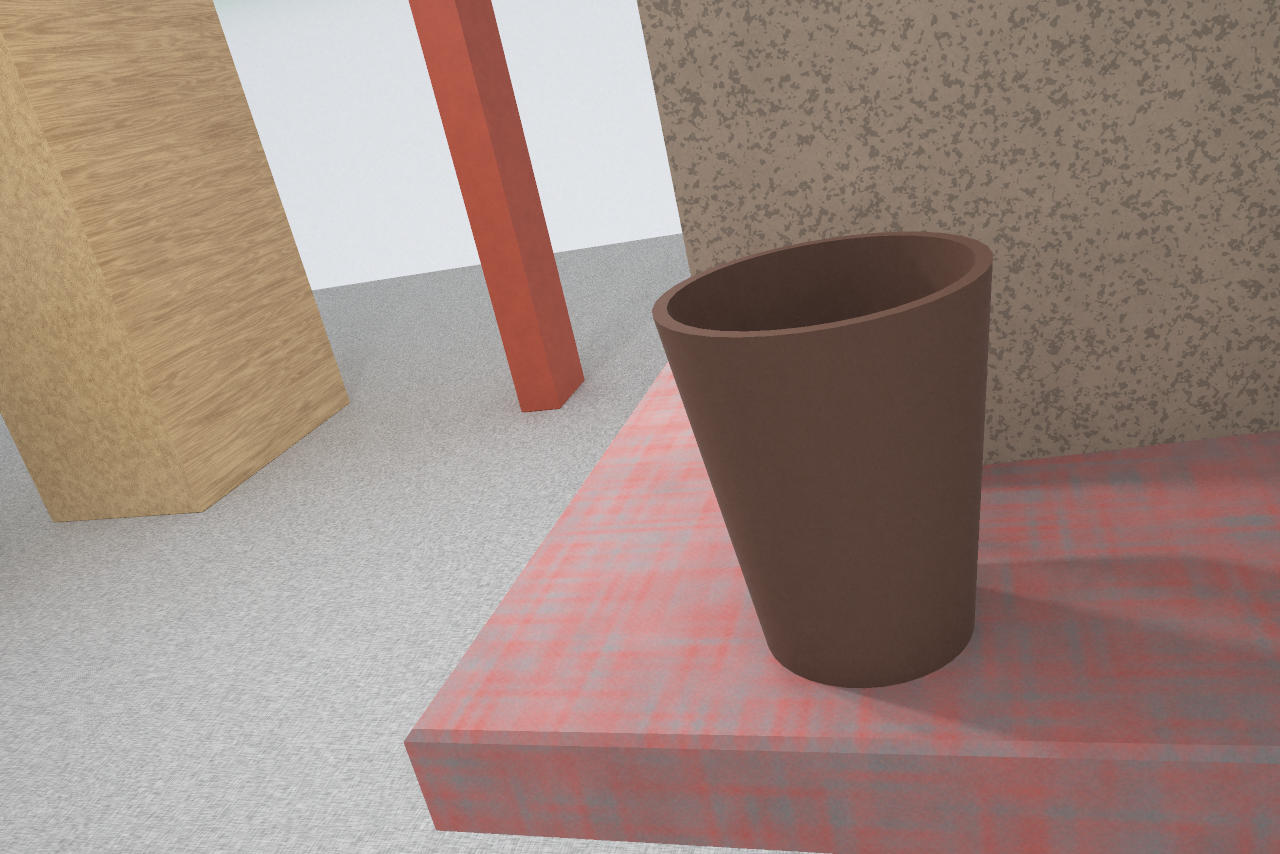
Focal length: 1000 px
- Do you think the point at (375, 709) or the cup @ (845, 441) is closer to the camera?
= cup @ (845, 441)
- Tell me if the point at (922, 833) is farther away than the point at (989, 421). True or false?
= false
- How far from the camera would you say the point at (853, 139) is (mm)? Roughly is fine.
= 251
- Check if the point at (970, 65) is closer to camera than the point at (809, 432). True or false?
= false
